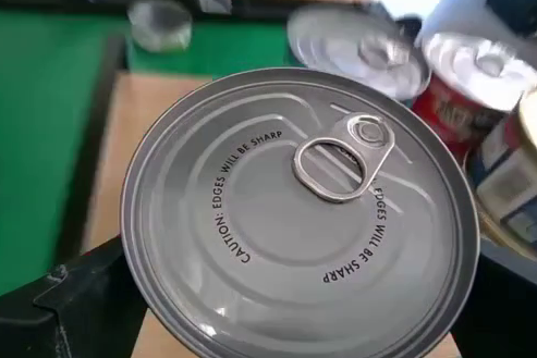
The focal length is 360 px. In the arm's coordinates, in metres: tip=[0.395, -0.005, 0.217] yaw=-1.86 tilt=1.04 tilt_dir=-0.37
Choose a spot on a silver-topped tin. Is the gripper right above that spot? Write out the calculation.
Silver-topped tin: pixel (296, 213)
Going straight down, the gripper lands at: (298, 242)
Error right in the image ≈ -0.006 m
Error up in the image ≈ -0.007 m, ignoring height (the point only appears above the landing spot because of the viewpoint)
Image right, in the arm's axes = (cos(yaw), sin(yaw)) = (cos(-1.86), sin(-1.86)) = (-0.285, -0.958)
Image up, in the arm's axes = (-sin(yaw), cos(yaw)) = (0.958, -0.285)
Move = error right × image right + error up × image up = -0.006 × (-0.285, -0.958) + (-0.007) × (0.958, -0.285) = (-0.005, 0.008) m
Target = tip + move = (0.395, -0.005) + (-0.005, 0.008) = (0.390, 0.003) m
Length of the move = √((-0.005)² + 0.008²) = 0.009 m
Lined up (within 0.02 m)? 0.009 < 0.02, so yes
